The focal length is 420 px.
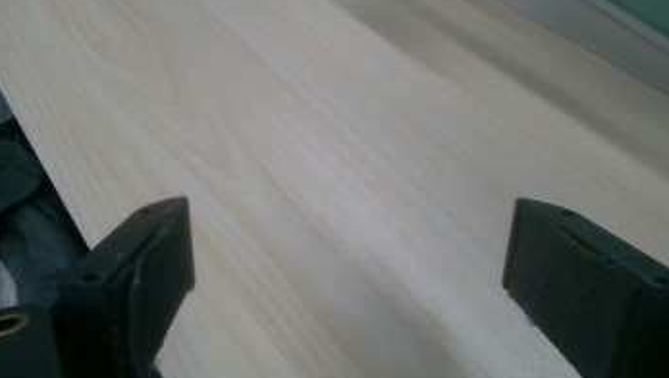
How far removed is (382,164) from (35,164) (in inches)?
10.32

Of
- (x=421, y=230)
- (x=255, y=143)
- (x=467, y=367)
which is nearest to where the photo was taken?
(x=467, y=367)

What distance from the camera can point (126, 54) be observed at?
0.682ft

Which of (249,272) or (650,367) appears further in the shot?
(249,272)

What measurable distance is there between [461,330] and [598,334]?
0.233 ft

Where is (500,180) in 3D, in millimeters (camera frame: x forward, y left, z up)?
(166, -64, 3)

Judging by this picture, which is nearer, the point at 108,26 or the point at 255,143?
the point at 255,143

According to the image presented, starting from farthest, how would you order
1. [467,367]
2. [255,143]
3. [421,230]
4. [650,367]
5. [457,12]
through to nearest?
[457,12]
[255,143]
[421,230]
[467,367]
[650,367]

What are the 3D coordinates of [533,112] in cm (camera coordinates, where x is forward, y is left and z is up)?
(18.0, -8.3, 3.2)

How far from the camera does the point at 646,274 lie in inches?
2.73

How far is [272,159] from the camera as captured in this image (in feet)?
0.58

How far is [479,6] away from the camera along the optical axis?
209mm

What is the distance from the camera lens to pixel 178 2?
22.4 cm

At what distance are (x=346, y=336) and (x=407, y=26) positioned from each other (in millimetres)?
147

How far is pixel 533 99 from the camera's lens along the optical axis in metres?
0.18

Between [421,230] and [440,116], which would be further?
[440,116]

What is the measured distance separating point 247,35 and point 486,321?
0.17 meters

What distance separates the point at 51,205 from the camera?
0.28 m

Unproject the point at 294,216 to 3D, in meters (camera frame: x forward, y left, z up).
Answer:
(0.163, 0.016, -0.011)

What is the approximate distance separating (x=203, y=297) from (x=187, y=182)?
5.0 cm

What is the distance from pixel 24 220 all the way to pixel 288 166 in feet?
0.70

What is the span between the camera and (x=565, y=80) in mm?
186

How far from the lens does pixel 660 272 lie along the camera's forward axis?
70 millimetres
